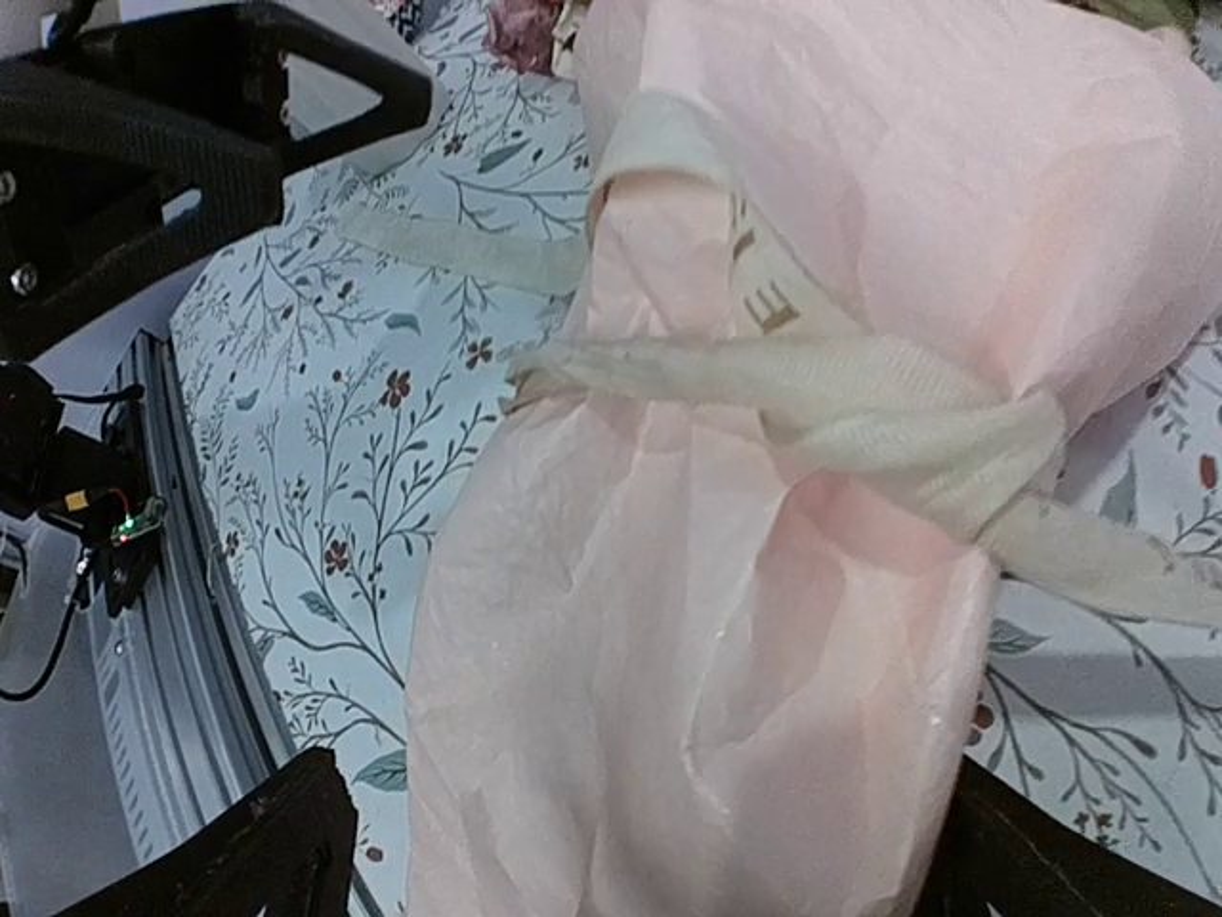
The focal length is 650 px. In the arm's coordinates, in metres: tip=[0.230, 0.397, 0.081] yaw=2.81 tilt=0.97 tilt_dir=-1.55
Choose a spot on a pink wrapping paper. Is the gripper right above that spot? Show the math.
Pink wrapping paper: at (728, 772)
Where the gripper would land: (751, 764)
Error right in the picture ≈ 0.017 m (as if seen from straight overhead; perspective puts the point's pixel left of the landing spot)
Error up in the picture ≈ 0.002 m
Picture right, in the arm's axes = (cos(yaw), sin(yaw)) = (cos(2.81), sin(2.81)) = (-0.946, 0.326)
Picture up, in the arm's axes = (-sin(yaw), cos(yaw)) = (-0.326, -0.946)
Move = error right × picture right + error up × picture up = 0.017 × (-0.946, 0.326) + 0.002 × (-0.326, -0.946) = (-0.017, 0.004) m
Goal = tip + move = (0.230, 0.397) + (-0.017, 0.004) = (0.213, 0.401) m
Length of the move = √((-0.017)² + 0.004²) = 0.017 m
Lined up (within 0.02 m)? 0.017 < 0.02, so yes
